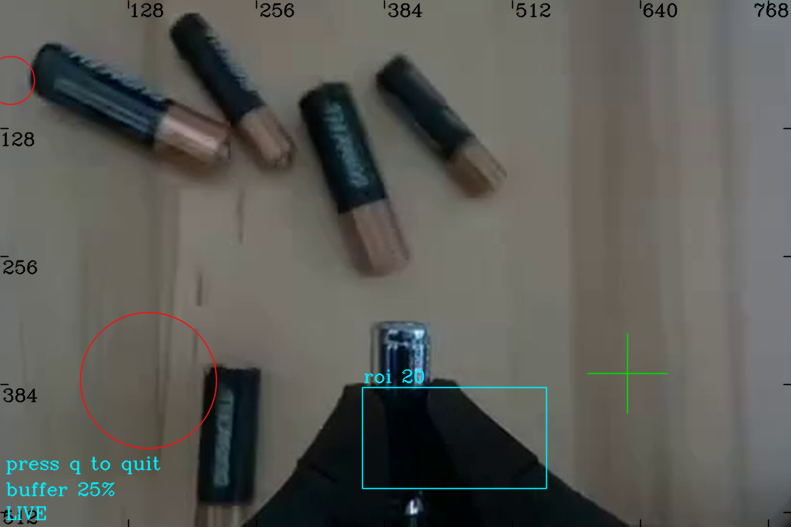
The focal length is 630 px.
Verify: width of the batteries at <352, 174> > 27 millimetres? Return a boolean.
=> False
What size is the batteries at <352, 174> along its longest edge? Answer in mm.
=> 50
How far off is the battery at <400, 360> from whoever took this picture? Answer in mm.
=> 99
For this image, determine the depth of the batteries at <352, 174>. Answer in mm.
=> 154
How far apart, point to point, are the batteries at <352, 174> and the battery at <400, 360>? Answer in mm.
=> 69
